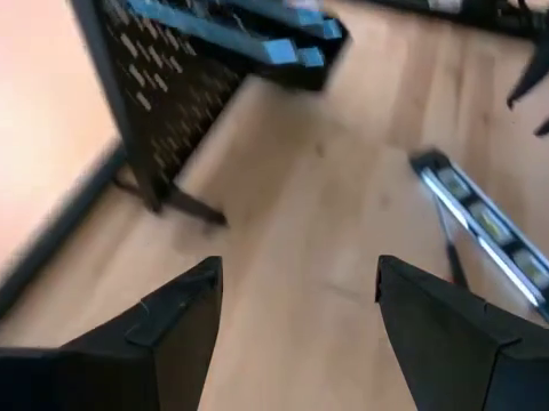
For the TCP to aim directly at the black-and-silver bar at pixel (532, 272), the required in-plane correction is 0.246m right and 0.127m down.
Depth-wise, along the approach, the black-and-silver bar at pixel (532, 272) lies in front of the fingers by 0.223m.
